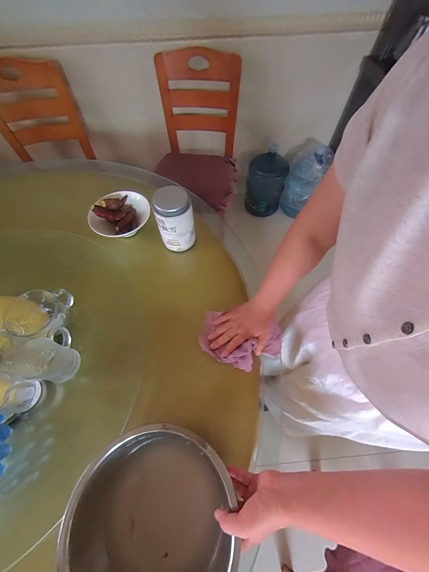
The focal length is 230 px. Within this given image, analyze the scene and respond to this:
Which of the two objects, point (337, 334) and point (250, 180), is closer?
point (337, 334)

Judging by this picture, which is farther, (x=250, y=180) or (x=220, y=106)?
(x=250, y=180)

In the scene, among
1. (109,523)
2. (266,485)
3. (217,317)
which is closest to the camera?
(266,485)

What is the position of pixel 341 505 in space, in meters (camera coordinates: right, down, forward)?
(0.151, 0.261, 0.268)

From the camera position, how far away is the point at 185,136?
1.341 metres

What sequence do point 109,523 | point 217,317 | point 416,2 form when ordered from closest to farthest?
point 109,523
point 217,317
point 416,2

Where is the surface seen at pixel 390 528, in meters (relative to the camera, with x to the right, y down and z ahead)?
(0.185, 0.255, 0.236)

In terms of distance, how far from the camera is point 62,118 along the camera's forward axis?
52.79 inches

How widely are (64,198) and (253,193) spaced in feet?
3.512

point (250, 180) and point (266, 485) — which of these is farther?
point (250, 180)

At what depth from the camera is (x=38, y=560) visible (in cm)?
38.1

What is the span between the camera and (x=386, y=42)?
3.271ft

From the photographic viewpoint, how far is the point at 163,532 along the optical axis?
15.17 inches

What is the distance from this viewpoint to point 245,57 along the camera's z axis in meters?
1.039

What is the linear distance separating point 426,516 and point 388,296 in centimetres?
22.7

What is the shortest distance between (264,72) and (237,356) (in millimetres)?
1369

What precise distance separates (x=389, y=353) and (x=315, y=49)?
1523 mm

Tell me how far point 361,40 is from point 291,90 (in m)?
0.344

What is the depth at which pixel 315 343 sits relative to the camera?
0.466 m

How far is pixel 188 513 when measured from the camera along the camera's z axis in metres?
0.412

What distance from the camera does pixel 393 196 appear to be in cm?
20.9

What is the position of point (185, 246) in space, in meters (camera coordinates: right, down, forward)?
(-0.087, -0.116, 0.665)

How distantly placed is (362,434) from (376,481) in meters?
0.239
